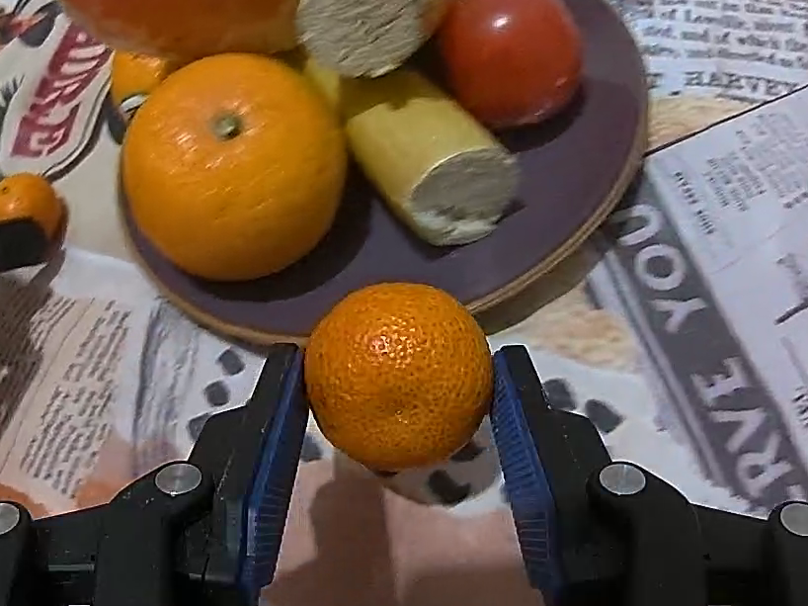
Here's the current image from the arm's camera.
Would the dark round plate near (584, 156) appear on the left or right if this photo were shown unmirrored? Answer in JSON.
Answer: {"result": "right"}
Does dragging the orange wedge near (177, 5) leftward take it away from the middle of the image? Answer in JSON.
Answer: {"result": "yes"}
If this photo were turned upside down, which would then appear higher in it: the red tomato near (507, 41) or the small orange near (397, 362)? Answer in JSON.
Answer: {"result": "the small orange"}
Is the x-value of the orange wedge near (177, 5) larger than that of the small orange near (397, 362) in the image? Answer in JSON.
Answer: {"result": "no"}
